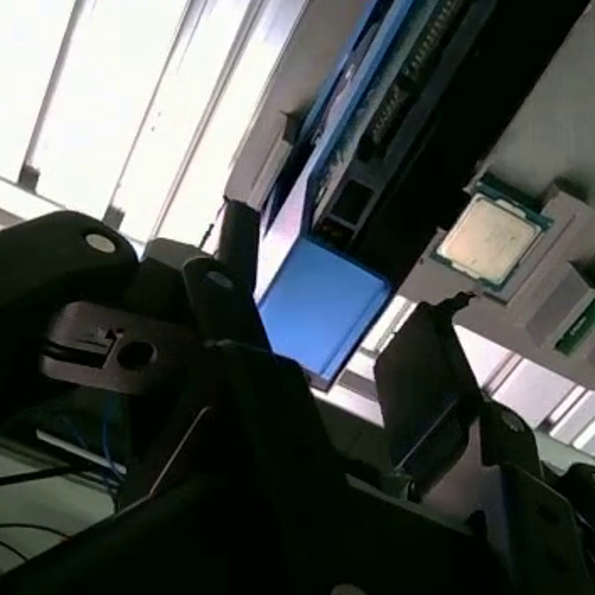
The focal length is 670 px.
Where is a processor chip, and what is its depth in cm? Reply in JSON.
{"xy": [493, 233], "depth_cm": 27.0}
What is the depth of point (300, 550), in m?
0.07
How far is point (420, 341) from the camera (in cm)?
14.4
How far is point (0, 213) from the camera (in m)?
0.30
